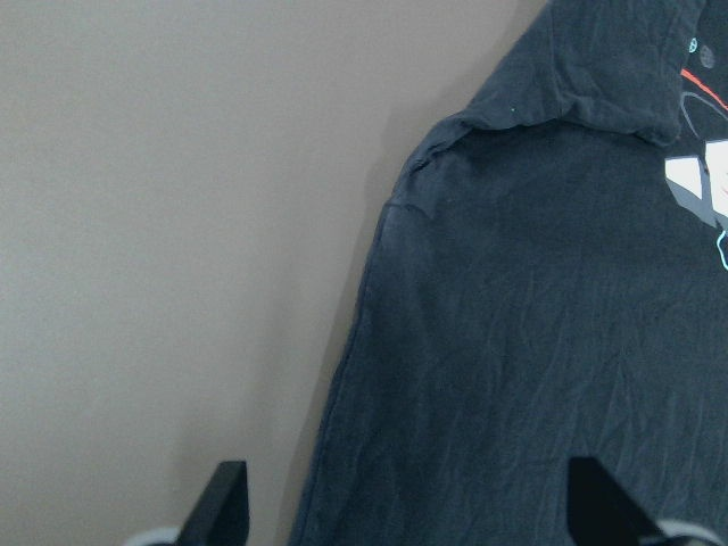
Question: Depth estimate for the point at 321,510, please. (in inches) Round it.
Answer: 12 inches

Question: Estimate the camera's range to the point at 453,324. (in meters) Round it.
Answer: 0.35 meters

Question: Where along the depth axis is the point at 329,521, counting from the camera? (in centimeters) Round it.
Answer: 30 centimeters

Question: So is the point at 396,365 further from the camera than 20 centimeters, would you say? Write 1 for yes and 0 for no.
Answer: 1

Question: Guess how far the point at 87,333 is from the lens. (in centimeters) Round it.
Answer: 27 centimeters

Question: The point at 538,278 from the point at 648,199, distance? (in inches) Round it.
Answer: 6 inches

